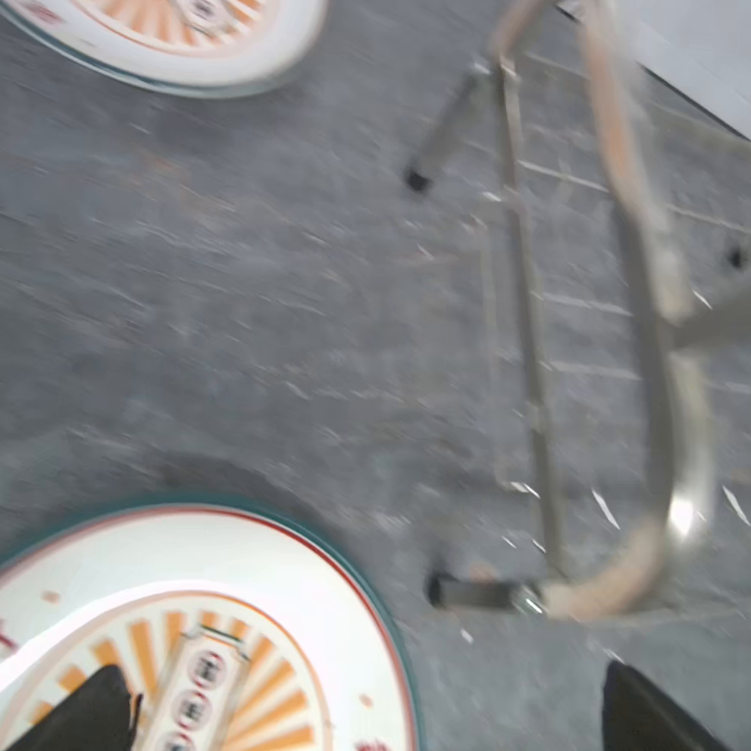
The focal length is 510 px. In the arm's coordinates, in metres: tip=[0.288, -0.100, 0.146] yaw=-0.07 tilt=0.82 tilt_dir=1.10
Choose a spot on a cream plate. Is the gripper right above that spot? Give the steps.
Cream plate: at (204, 596)
Where the gripper would land: (238, 613)
Error right in the image ≈ -0.015 m
Error up in the image ≈ 0.007 m
Image right, in the arm's axes = (cos(yaw), sin(yaw)) = (cos(-0.07), sin(-0.07)) = (0.998, -0.070)
Image up, in the arm's axes = (-sin(yaw), cos(yaw)) = (0.070, 0.998)
Move = error right × image right + error up × image up = -0.015 × (0.998, -0.070) + 0.007 × (0.070, 0.998) = (-0.014, 0.008) m
Target = tip + move = (0.288, -0.100) + (-0.014, 0.008) = (0.274, -0.092) m
Distance to move = √((-0.014)² + 0.008²) = 0.016 m
Lined up (within 0.02 m)? 0.016 < 0.02, so yes
